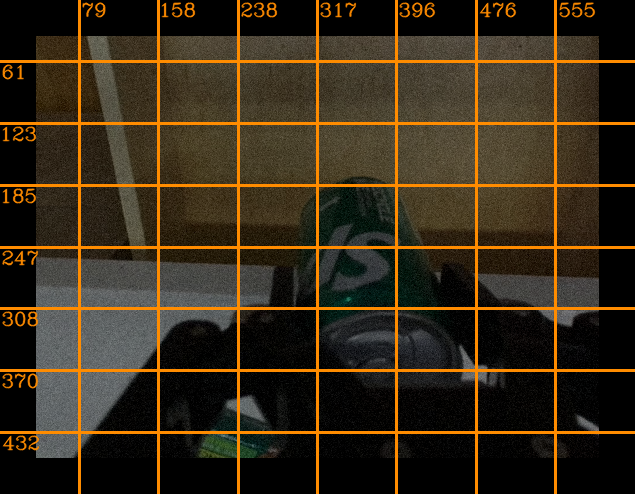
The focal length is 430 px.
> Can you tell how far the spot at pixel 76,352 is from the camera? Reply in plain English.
The camera is separated from the spot at pixel 76,352 by 28.2cm.
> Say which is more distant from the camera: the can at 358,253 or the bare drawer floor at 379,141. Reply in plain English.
Of the can at 358,253 and the bare drawer floor at 379,141, the more remote from the camera is the bare drawer floor.
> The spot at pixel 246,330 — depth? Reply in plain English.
The distance from the camera to the spot at pixel 246,330 is 12.1cm.
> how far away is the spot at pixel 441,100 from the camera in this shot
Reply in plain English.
The spot at pixel 441,100 is at a depth of 34.5cm.
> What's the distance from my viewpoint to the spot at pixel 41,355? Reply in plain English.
The range from the camera to the spot at pixel 41,355 is 28.5cm.
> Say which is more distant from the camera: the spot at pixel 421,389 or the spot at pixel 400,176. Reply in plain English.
Of the spot at pixel 421,389 and the spot at pixel 400,176, the one farther from the camera is the spot at pixel 400,176.
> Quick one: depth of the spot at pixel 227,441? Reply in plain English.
The estimated depth of the spot at pixel 227,441 from the camera is 29.3cm.
